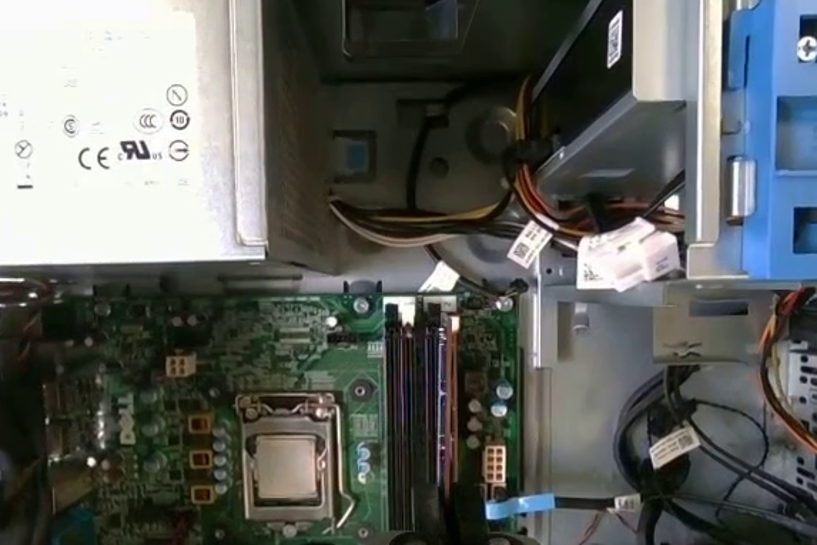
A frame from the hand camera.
**What would the processor socket at (291, 430) measure tip to tip? A rough figure will do. Don't use digits.**
Seven centimetres

**Tell me if the processor socket at (291, 430) would slide into a 8.2 centimetres opening without touching the sides. Return a boolean.**
True

**Could you figure out which of the processor socket at (291, 430) and the blue drive bracket at (792, 69) is farther away?**
The processor socket

